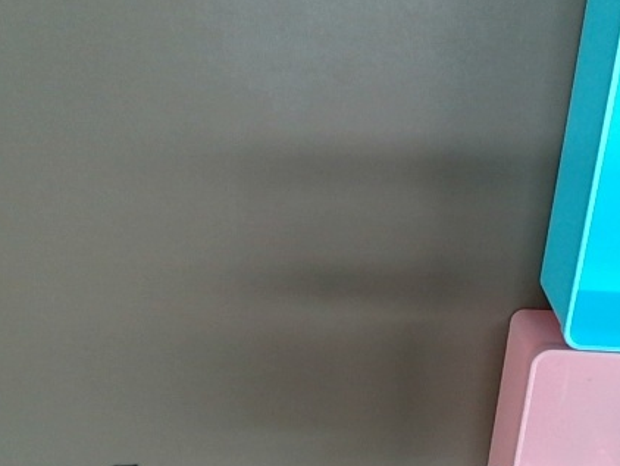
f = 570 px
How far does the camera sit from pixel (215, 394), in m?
0.563
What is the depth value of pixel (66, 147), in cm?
50.5
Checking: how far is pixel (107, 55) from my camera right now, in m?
0.480
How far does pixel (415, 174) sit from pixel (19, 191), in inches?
13.6
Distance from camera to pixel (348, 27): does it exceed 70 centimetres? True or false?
False.
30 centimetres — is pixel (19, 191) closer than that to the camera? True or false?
False.
